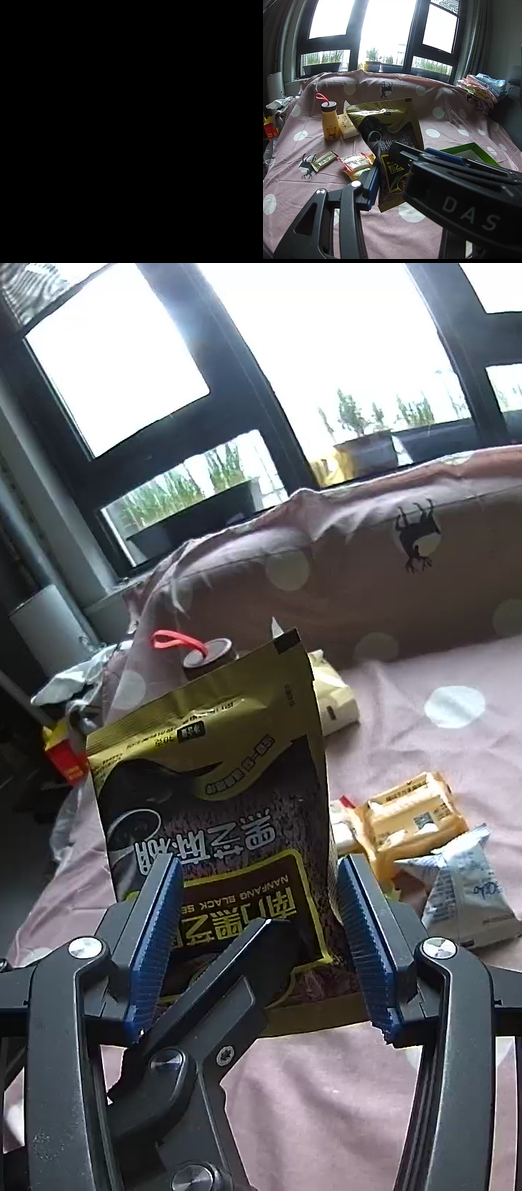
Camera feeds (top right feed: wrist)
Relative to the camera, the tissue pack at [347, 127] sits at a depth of 17.0 in.
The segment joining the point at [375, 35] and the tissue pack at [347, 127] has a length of 44.5 in.
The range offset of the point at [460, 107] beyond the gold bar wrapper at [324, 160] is 14.7 in.
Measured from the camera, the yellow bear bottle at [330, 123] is 15.7 in away.
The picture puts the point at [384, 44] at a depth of 42.7 in.
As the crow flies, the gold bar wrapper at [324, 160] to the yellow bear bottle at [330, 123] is 5.4 in.
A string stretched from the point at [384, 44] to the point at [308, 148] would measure 48.8 in.
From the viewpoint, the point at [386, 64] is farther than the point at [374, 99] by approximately 24.1 in.
